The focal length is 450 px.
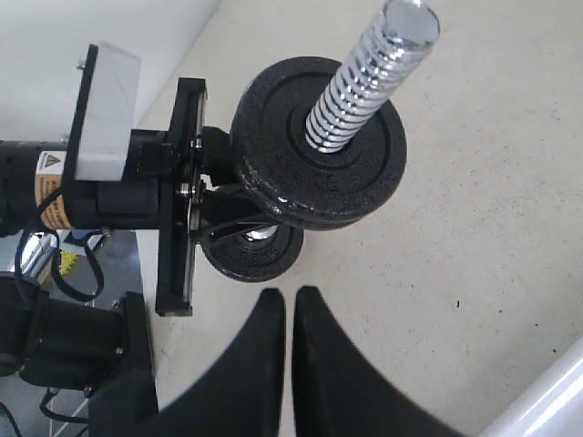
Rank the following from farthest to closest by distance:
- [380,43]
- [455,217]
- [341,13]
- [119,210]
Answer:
[341,13], [455,217], [119,210], [380,43]

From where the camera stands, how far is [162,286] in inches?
10.11

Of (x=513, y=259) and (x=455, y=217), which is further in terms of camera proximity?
(x=455, y=217)

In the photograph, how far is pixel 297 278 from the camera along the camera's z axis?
0.402 meters

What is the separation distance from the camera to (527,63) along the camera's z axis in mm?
317

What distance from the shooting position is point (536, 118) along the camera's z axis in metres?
0.297

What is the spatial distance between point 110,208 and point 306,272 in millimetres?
186

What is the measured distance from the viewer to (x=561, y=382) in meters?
0.227

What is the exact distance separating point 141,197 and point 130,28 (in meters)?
0.604

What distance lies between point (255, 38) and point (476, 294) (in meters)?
0.505

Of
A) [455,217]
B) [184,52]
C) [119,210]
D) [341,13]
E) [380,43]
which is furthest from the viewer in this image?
[184,52]

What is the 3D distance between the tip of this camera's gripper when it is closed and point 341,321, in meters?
0.241

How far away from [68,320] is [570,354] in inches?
18.04

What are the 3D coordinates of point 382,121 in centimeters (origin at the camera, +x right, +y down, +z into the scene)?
(4.9, -4.1, 23.7)

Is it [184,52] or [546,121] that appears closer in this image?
[546,121]

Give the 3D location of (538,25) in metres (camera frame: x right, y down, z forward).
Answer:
(0.177, -0.124, 0.322)

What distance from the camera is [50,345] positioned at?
466 mm

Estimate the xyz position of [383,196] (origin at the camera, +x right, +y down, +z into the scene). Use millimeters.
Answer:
(47, -1, 227)

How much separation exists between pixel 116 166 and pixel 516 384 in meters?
0.248

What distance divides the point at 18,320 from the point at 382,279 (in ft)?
1.126

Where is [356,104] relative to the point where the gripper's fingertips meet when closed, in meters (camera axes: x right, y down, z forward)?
(0.028, -0.071, 0.067)

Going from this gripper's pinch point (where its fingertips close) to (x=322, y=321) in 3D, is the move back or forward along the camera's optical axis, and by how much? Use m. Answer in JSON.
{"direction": "back", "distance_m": 0.024}

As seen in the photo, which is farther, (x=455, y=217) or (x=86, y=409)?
(x=86, y=409)

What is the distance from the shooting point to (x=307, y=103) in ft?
0.755

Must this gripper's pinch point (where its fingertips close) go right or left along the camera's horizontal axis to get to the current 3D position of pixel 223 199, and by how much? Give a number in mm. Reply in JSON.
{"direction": "left", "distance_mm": 40}

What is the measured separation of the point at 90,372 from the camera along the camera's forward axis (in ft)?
1.660

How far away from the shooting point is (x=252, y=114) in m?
0.222
